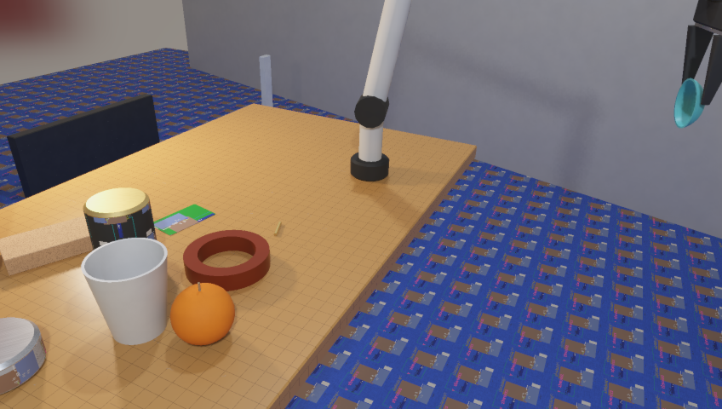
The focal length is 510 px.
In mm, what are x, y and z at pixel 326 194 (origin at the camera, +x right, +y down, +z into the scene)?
(-60, -17, 896)

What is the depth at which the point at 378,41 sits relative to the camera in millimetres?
849

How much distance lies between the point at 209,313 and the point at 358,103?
18.84 inches

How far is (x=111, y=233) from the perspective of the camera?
0.603 metres

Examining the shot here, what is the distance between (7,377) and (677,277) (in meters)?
2.549

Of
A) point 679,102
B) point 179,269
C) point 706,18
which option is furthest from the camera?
point 679,102

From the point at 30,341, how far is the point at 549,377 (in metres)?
1.656

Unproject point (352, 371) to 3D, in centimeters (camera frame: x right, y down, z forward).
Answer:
(-2.8, 57.2, 176.1)

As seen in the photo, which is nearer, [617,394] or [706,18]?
[706,18]

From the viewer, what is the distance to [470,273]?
2.294 meters

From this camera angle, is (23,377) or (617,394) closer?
(23,377)

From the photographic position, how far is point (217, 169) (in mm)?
973

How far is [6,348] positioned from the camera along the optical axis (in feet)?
1.652

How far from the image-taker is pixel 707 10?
779 mm

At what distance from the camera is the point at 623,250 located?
8.223ft

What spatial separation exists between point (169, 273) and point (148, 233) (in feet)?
0.233

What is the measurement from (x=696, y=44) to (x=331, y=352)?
56.42 inches

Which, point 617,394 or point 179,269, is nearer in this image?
point 179,269

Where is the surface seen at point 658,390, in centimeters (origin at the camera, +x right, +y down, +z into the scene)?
(100.1, 62.6, 173.1)

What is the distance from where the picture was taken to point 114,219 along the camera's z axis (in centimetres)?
59.5

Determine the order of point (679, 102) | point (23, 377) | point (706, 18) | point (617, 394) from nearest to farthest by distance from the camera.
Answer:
1. point (23, 377)
2. point (706, 18)
3. point (679, 102)
4. point (617, 394)

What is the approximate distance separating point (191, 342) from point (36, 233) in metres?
0.336

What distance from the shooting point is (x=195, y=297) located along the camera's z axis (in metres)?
0.540
